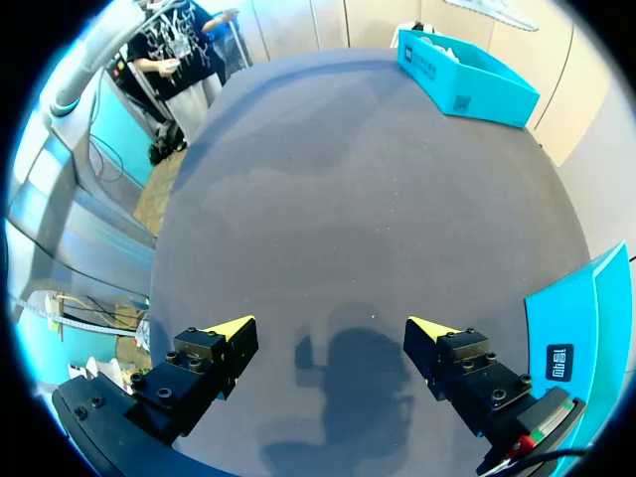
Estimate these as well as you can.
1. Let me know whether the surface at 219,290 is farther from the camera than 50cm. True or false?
False
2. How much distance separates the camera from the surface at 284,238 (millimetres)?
Roughly 287mm.
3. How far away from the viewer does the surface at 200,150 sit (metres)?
0.402m or so.
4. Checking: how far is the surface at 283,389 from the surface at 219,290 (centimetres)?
That's roughly 16.5cm.
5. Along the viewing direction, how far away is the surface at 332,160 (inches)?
The camera is 13.0in from the surface at 332,160.
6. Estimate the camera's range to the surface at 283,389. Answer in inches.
Its depth is about 8.4in.
